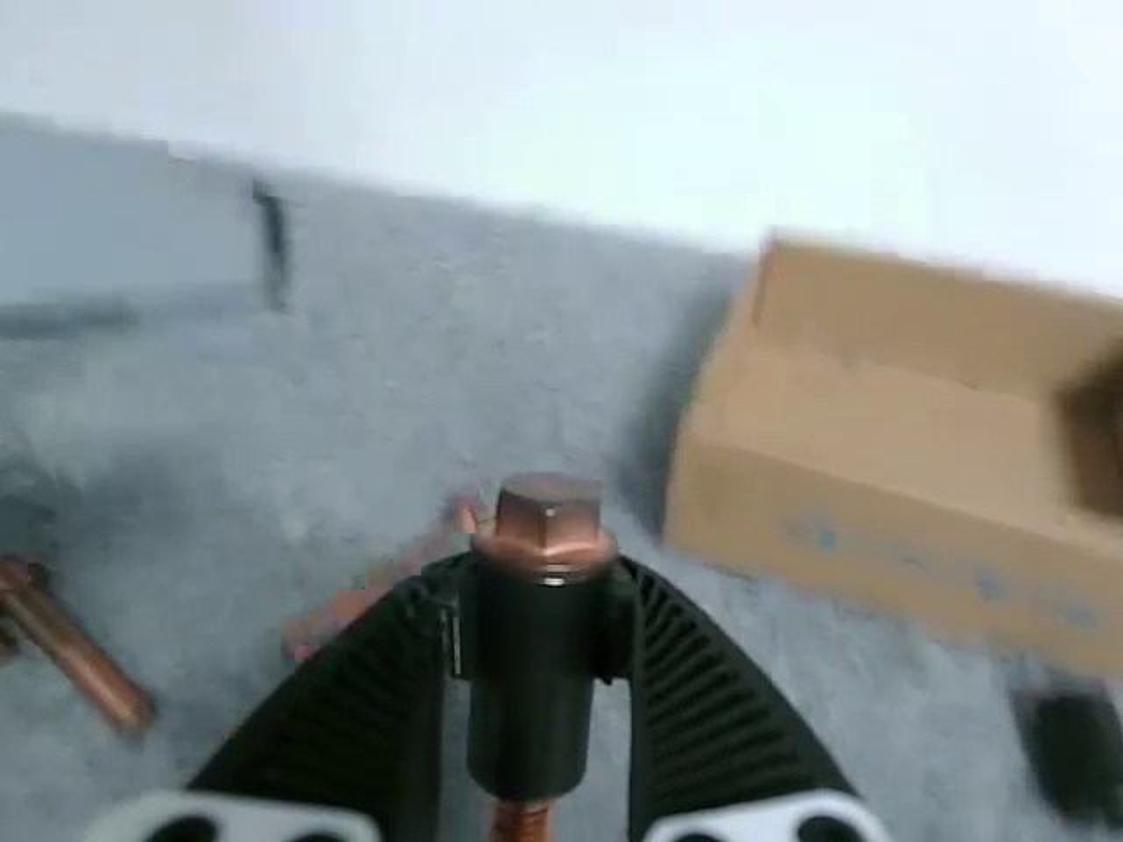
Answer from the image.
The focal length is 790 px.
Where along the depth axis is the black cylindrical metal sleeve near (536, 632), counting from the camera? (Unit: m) 0.109 metres
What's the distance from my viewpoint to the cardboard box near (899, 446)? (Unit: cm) 30.4 centimetres
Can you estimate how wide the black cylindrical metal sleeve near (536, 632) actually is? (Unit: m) 0.018 metres
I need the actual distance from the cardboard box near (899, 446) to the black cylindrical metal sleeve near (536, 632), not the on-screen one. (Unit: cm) 23.4 centimetres
